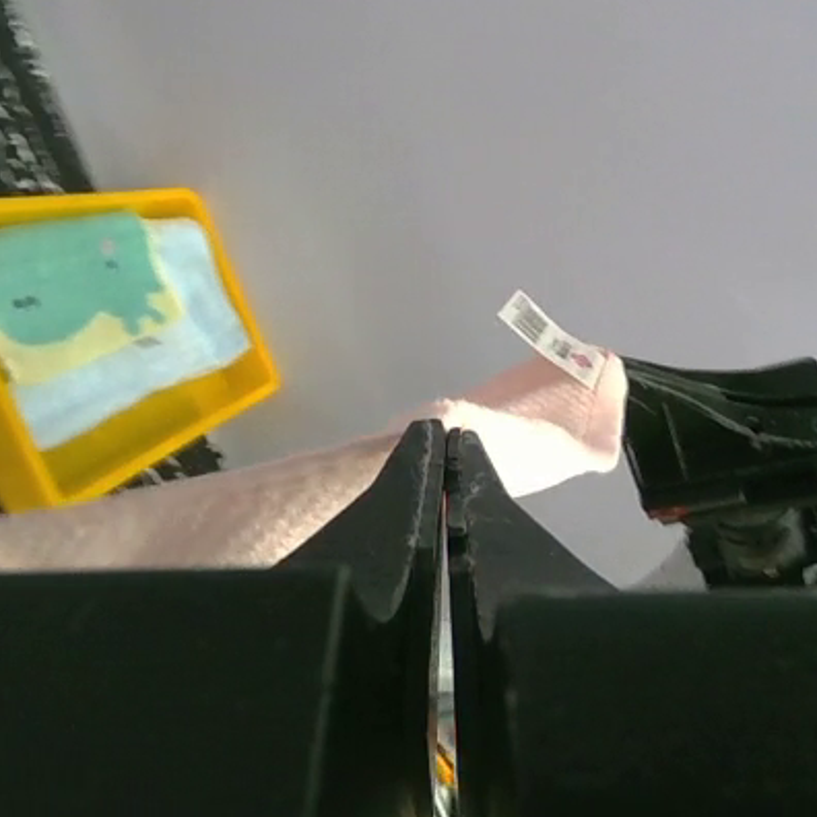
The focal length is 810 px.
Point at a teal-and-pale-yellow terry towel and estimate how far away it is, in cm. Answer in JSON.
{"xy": [62, 293], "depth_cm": 69.2}
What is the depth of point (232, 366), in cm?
90.5
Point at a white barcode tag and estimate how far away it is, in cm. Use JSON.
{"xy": [570, 355], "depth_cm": 35.0}
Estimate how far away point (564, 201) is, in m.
0.82
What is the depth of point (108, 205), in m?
0.76
